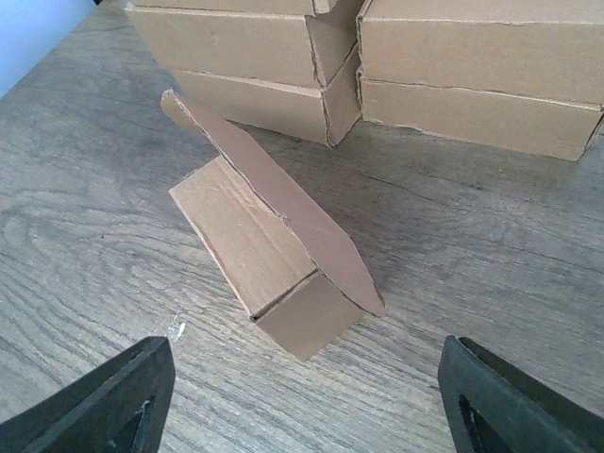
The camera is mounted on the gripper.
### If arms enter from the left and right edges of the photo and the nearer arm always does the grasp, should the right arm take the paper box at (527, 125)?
yes

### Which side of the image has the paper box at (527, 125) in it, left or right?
right

